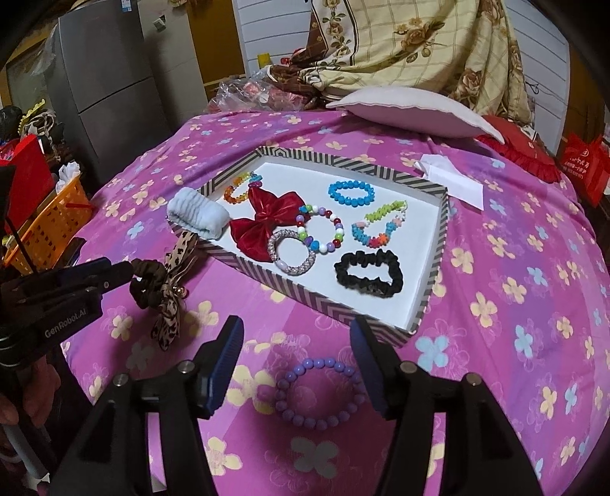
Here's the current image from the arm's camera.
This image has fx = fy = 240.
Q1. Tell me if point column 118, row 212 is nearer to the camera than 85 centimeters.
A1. Yes.

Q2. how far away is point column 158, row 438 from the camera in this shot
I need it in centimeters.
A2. About 14.2 centimeters.

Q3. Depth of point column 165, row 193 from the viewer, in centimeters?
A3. About 39.6 centimeters.

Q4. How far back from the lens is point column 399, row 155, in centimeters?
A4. About 40.7 centimeters.

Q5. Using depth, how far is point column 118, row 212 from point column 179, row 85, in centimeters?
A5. About 145.4 centimeters.

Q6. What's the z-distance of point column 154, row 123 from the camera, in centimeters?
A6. About 107.4 centimeters.

